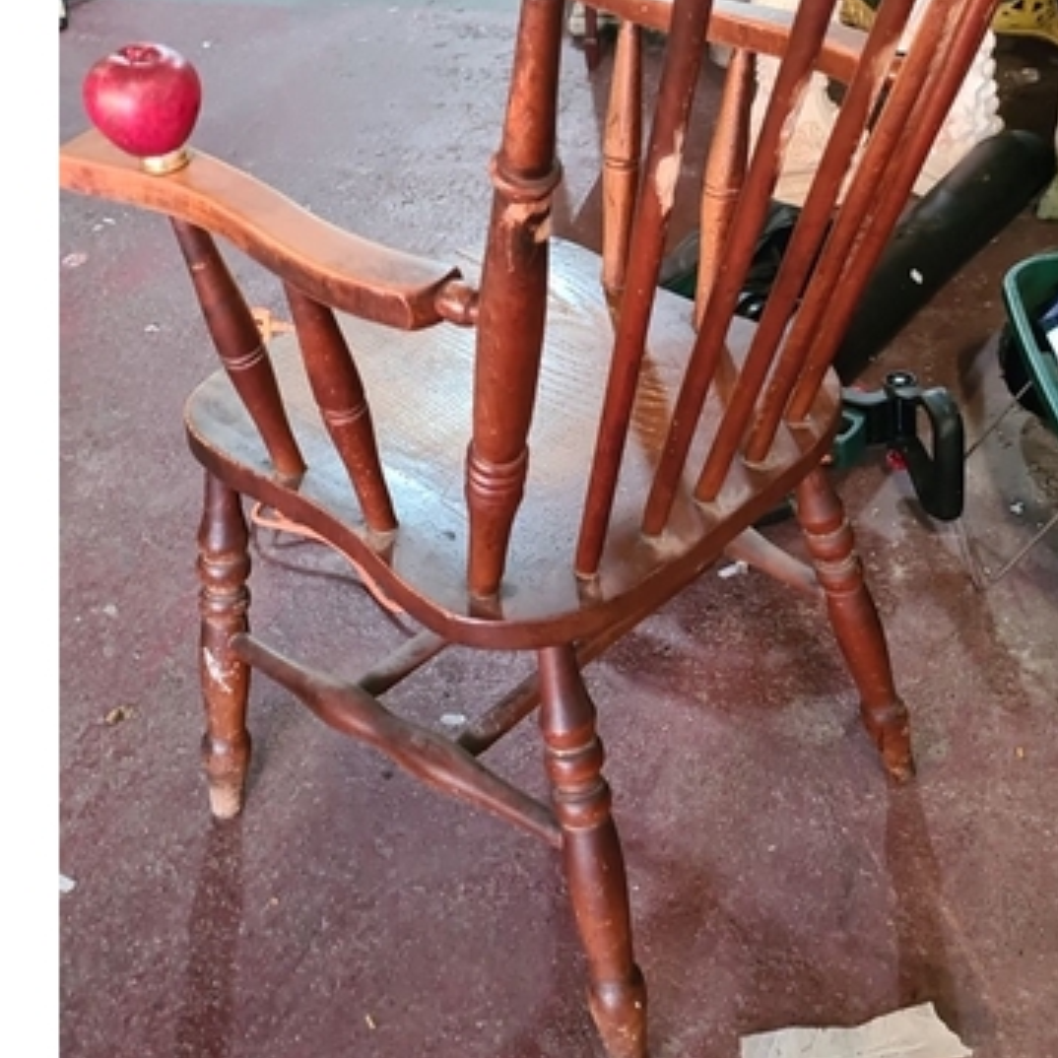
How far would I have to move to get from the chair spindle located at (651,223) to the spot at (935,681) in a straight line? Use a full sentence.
distance from the chair spindle located at (651,223) to the spot at (935,681) is roughly 3.0 feet

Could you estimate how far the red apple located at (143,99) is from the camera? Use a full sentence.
Judging by eye, the red apple located at (143,99) is 4.9 feet from the camera.

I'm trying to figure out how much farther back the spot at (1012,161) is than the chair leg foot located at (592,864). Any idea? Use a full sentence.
The additional distance from the camera to the spot at (1012,161), beyond the chair leg foot located at (592,864), is 4.4 feet.

